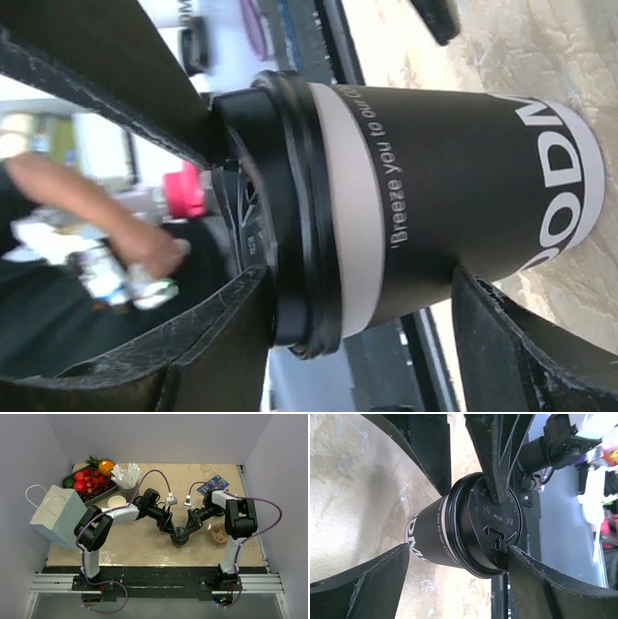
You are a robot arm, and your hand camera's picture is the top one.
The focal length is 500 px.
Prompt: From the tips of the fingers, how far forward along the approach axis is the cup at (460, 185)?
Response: 1.2 centimeters

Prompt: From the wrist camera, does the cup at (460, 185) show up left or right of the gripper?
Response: right

